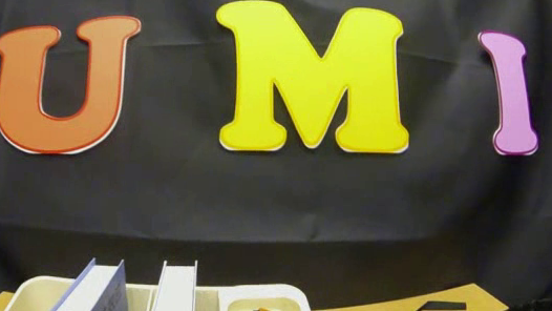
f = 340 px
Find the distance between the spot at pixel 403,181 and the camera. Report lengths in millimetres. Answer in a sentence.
In camera coordinates, the spot at pixel 403,181 has a depth of 607 mm.

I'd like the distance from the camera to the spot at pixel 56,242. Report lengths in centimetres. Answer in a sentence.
The camera sees the spot at pixel 56,242 at a depth of 47.8 cm.

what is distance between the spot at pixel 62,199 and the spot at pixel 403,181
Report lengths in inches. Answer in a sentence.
The distance separating the spot at pixel 62,199 and the spot at pixel 403,181 is roughly 24.6 in.

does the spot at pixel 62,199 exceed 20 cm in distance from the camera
yes

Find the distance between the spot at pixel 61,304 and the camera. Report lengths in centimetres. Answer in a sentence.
The distance between the lens and the spot at pixel 61,304 is 18.5 cm.

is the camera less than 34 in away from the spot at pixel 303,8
yes

